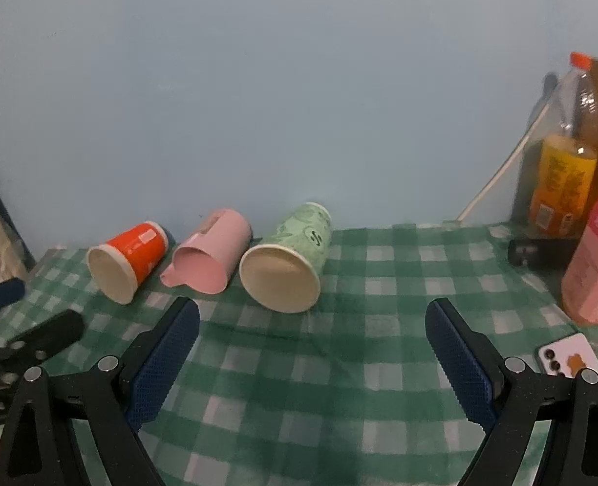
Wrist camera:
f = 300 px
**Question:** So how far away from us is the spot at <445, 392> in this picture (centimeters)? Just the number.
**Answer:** 22.0

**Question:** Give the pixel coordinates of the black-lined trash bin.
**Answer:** Not found

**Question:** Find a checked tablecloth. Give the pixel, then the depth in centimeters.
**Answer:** <326, 392>, 24.4 centimeters

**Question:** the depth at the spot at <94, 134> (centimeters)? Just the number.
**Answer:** 35.7

